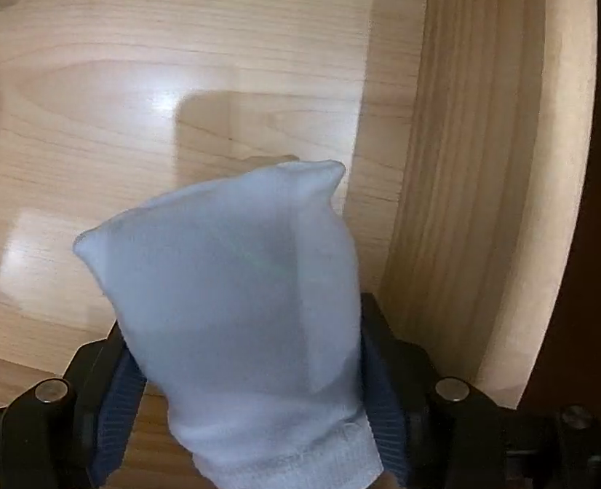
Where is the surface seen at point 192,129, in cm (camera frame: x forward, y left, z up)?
(13.6, 3.4, 3.6)

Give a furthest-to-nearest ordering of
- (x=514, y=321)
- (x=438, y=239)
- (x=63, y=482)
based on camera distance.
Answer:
1. (x=438, y=239)
2. (x=514, y=321)
3. (x=63, y=482)

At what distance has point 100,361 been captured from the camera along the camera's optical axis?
0.092 meters

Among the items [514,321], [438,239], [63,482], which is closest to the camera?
[63,482]

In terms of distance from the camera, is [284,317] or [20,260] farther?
[20,260]

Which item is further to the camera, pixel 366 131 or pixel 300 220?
pixel 366 131

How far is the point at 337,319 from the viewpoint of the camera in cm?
10.1

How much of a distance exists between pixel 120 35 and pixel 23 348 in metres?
0.122

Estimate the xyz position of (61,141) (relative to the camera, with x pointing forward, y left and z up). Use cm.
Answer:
(13.1, 7.9, 3.3)

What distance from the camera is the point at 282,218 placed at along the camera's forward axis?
0.097 metres

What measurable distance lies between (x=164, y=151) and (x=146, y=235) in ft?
0.176

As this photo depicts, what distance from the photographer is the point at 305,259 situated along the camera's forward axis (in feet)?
0.322

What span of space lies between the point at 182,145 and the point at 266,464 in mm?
98

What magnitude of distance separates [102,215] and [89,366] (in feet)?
0.212

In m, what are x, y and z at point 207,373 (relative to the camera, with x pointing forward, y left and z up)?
(0.096, 0.020, -0.029)

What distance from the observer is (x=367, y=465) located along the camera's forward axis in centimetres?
10.8

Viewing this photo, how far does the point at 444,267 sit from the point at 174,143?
90 millimetres

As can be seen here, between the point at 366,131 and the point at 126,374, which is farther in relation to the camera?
the point at 366,131

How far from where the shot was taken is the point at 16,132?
0.127m

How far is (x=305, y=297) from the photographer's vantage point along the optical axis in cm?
9.9

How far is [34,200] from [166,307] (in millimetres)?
79

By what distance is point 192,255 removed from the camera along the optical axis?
0.094 metres

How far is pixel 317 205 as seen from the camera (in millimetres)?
99
